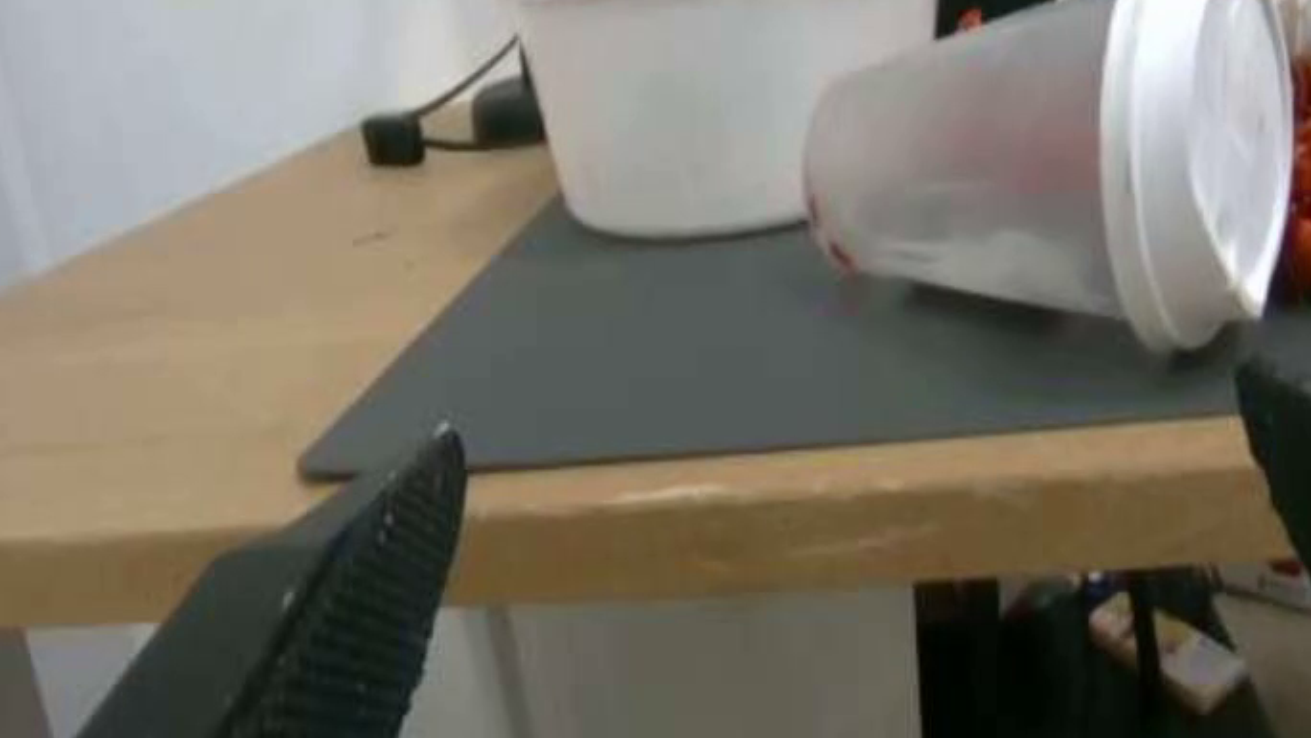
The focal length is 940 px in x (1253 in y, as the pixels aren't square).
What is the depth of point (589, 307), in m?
0.370
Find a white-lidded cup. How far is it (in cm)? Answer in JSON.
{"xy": [1055, 150], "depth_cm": 25.5}
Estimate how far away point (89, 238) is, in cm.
95.9
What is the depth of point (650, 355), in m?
0.324
